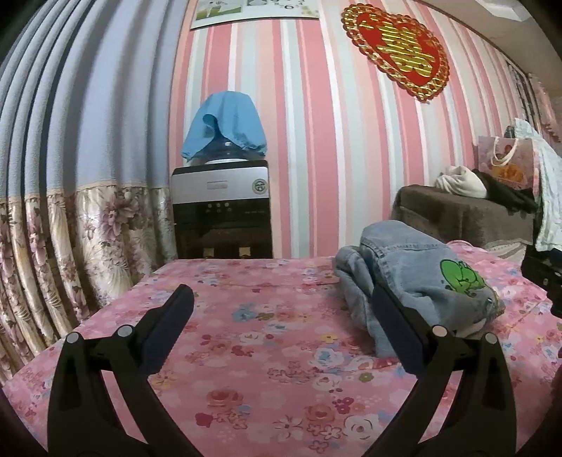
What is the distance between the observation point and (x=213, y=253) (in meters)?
0.790

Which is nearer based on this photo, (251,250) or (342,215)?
(251,250)

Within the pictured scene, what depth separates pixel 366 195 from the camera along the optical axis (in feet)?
3.341

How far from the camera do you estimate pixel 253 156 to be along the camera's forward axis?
2.748 feet

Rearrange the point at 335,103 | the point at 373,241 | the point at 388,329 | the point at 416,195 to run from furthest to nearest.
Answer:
the point at 335,103 > the point at 416,195 > the point at 373,241 > the point at 388,329

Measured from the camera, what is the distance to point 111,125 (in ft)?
1.484

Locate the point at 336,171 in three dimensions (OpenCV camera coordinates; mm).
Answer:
(269, -266, 999)

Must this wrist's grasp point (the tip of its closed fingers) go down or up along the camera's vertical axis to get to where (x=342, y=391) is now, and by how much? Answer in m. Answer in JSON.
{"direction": "down", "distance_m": 0.128}

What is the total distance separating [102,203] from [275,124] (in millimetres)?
815

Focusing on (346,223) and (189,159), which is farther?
(346,223)

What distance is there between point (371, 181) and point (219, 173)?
0.734 m

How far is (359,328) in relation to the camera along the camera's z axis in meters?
0.263

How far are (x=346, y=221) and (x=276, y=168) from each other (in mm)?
425

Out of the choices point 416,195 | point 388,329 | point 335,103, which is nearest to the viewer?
point 388,329

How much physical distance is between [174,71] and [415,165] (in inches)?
57.08

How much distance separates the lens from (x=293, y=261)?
59.2cm

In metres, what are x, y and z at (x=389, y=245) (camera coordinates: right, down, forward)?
(0.158, 0.028, 0.287)

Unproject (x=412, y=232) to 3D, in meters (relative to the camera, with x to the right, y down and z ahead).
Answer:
(0.226, 0.011, 0.324)

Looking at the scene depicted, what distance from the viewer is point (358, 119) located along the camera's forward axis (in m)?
0.950

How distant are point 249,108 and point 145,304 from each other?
2.459 ft

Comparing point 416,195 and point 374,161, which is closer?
point 416,195

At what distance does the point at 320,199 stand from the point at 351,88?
62.0 centimetres

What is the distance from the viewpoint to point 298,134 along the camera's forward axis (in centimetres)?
96.9

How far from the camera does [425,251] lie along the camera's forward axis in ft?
0.892

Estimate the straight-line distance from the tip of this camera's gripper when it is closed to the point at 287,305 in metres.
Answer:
0.247

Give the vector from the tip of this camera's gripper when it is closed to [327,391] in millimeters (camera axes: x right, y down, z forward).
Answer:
(46, 129, 35)

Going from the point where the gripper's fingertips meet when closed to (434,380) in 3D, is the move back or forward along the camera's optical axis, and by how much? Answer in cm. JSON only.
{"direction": "back", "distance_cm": 9.0}
